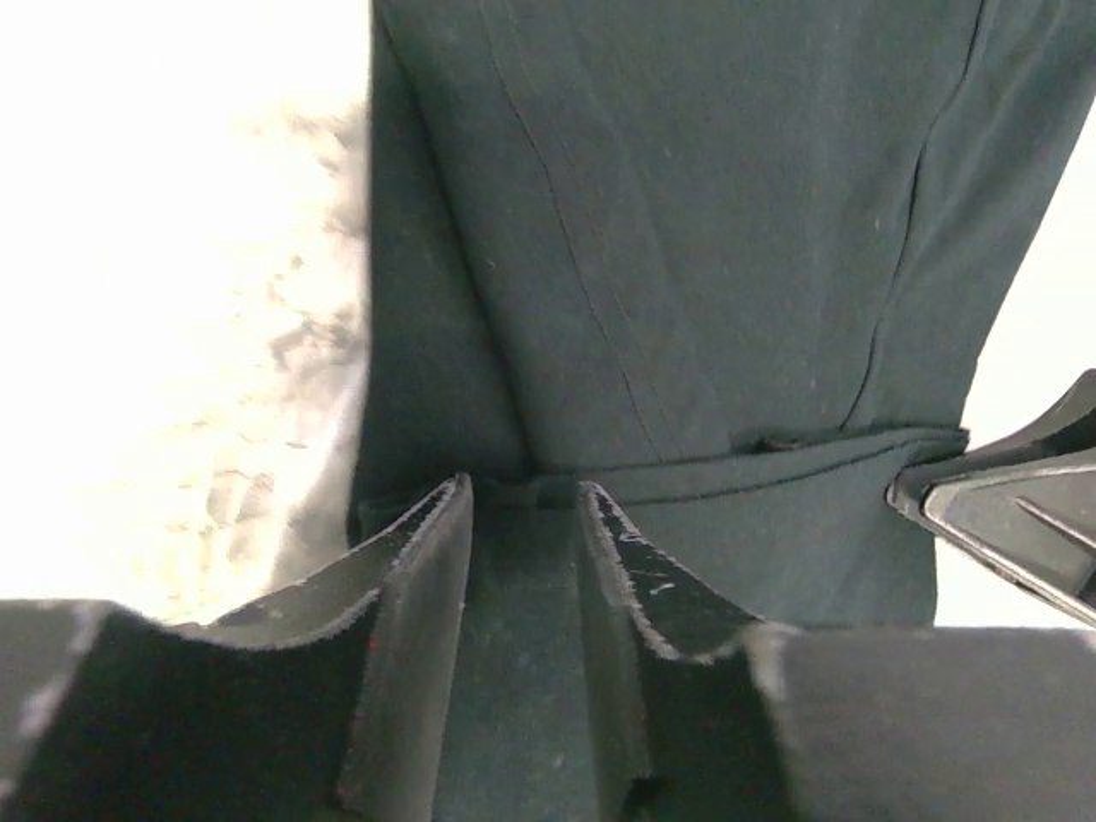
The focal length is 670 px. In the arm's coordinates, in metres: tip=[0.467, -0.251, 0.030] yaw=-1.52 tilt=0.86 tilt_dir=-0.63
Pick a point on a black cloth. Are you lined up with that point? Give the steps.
Black cloth: pixel (697, 252)
Spot straight below the gripper: (493, 480)
Gap right in the image ≈ 0.059 m
Gap up in the image ≈ 0.052 m
Image right, in the arm's axes = (cos(yaw), sin(yaw)) = (cos(-1.52), sin(-1.52)) = (0.051, -0.999)
Image up, in the arm's axes = (-sin(yaw), cos(yaw)) = (0.999, 0.051)
Move = gap right × image right + gap up × image up = 0.059 × (0.051, -0.999) + 0.052 × (0.999, 0.051) = (0.055, -0.056) m
New position = tip + move = (0.467, -0.251) + (0.055, -0.056) = (0.522, -0.307) m
Length of the move = √(0.055² + (-0.056)²) = 0.078 m
Lined up (within 0.02 m)? 0.078 ≥ 0.02, so no
